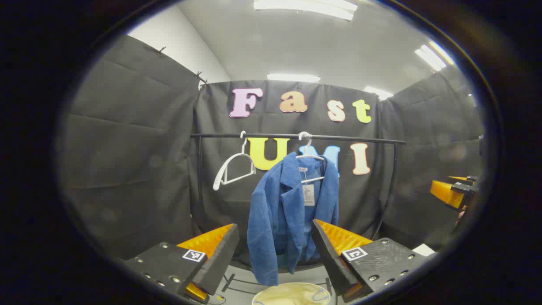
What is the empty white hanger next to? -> The empty white hanger is next to the blue jacket.
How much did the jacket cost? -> Can't tell from the photo.
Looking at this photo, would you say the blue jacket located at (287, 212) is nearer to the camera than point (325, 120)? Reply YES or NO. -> YES
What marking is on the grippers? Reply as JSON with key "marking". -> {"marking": "black and white square tags"}
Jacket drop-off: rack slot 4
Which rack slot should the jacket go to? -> The jacket should go to rack slot 4.
